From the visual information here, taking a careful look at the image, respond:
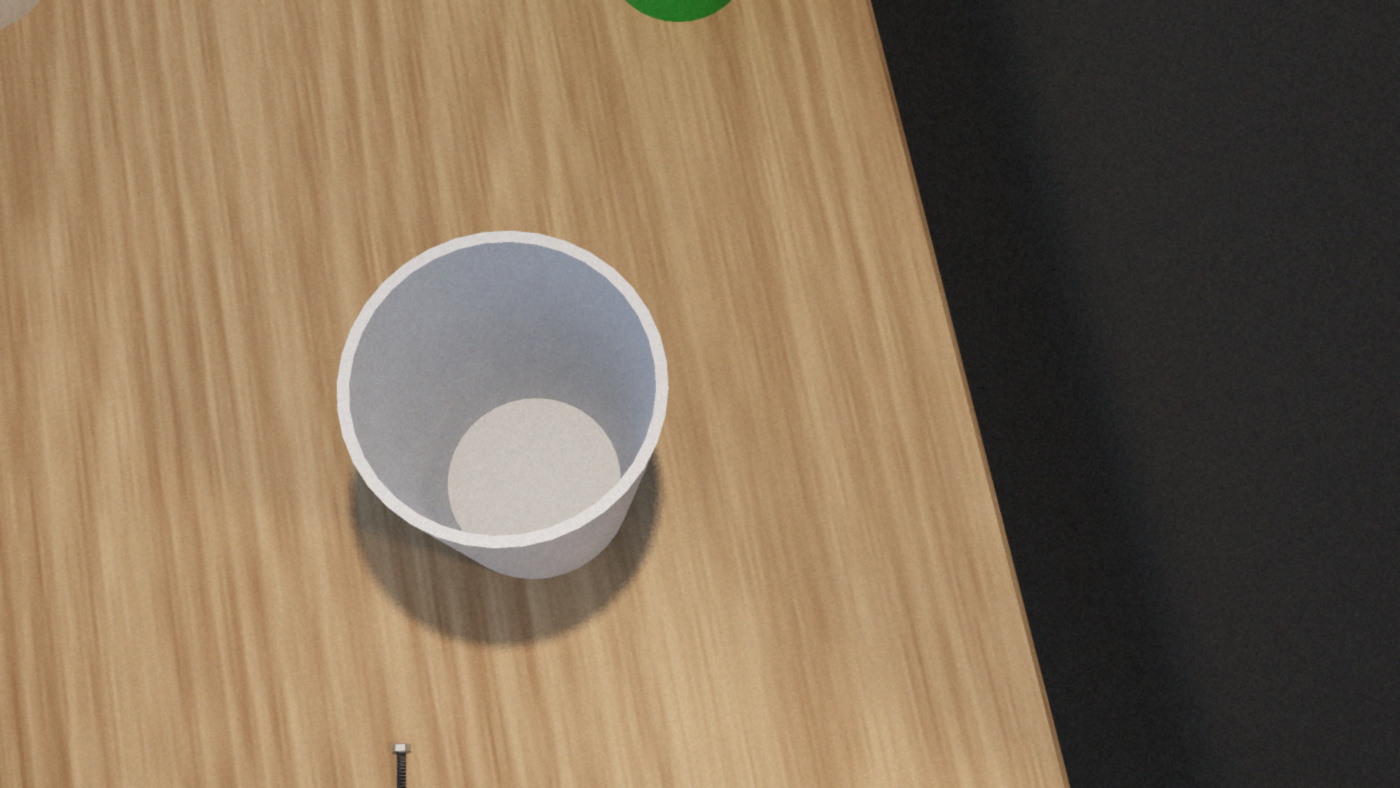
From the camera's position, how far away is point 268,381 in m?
0.577

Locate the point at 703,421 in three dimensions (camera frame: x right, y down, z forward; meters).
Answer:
(0.001, 0.008, 0.574)

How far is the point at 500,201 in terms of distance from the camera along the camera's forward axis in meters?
0.594

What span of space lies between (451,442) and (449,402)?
0.020 metres

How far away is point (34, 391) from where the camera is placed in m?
0.575

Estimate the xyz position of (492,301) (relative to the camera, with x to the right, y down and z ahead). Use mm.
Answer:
(-56, -25, 510)

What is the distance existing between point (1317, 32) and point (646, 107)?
26.8cm

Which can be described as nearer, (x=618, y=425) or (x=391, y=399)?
(x=391, y=399)

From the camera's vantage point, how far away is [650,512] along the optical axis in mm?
565

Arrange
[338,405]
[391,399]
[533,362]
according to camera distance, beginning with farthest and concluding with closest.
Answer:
[533,362] → [391,399] → [338,405]

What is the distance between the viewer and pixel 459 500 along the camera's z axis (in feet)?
1.844

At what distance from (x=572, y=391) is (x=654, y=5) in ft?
0.432

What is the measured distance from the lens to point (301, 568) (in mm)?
560

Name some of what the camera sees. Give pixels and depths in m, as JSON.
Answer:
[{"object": "cup", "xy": [505, 399], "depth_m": 0.568}]

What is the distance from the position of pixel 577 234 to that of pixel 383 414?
11.7 centimetres

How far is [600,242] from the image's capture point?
1.935 ft

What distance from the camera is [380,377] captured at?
493 millimetres

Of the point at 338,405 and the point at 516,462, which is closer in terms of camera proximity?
the point at 338,405
